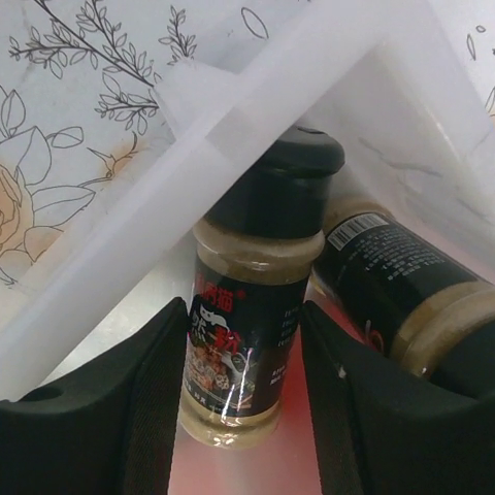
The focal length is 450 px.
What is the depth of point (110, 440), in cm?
6.3
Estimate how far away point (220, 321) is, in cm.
12.8
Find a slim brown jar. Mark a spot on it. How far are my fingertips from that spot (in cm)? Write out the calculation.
Where the fingertips would meet: pixel (245, 308), depth ≈ 14.9 cm
Slim brown jar: pixel (260, 236), depth ≈ 11.6 cm
Ahead = object depth − fingertip depth = 11.6 − 14.9 = -3.3 cm
Right of the fingertips ≈ 0.4 cm
Down from the fingertips ≈ -2.3 cm
Distance = √(ahead² + right² + down²) = √((-3.3)² + 0.4² + (-2.3)²) = 4.0 cm
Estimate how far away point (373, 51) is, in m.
0.07
